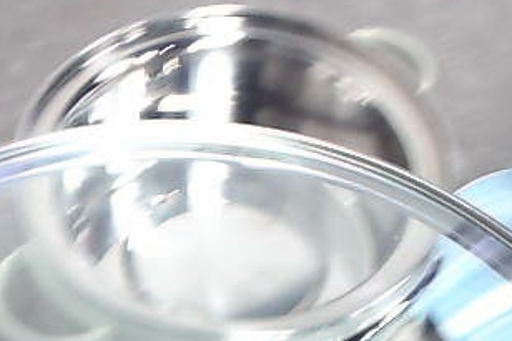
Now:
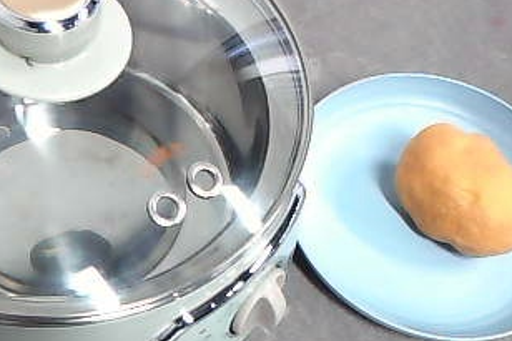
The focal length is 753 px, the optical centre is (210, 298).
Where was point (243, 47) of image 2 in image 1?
[394, 132]
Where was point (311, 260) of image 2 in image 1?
[443, 329]
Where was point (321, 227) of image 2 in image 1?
[455, 301]
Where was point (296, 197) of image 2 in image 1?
[434, 258]
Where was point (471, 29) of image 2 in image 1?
out of view
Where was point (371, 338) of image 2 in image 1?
out of view
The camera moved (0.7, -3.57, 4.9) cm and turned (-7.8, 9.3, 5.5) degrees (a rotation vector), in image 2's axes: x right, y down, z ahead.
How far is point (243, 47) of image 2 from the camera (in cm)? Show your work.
In image 1: (394, 132)
Lens distortion: small
Without the rotation = (394, 132) rotated by (7.8, -9.3, -5.5) degrees = (251, 14)
Shift in y = 14 − 47 = -33 px
Pixels from centre = 14 − 298 = -284 px
Depth = (focal length × move down − pixels from centre × move ahead) ÷ shift = (753 × (-3.57) − (-284) × 4.9) ÷ (-33) = (-2688.21 − (-1391.6)) ÷ (-33) = -1296.61 ÷ (-33) = 39.3 cm
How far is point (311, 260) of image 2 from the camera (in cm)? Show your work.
In image 1: (443, 329)
Lens distortion: small
Without the rotation = (443, 329) rotated by (7.8, -9.3, -5.5) degrees = (312, 211)
Shift in y = 211 − 260 = -49 px
Pixels from centre = 211 − 298 = -87 px
Depth = (focal length × move down − pixels from centre × move ahead) ÷ shift = (753 × (-3.57) − (-87) × 4.9) ÷ (-49) = (-2688.21 − (-426.3)) ÷ (-49) = -2261.91 ÷ (-49) = 46.2 cm
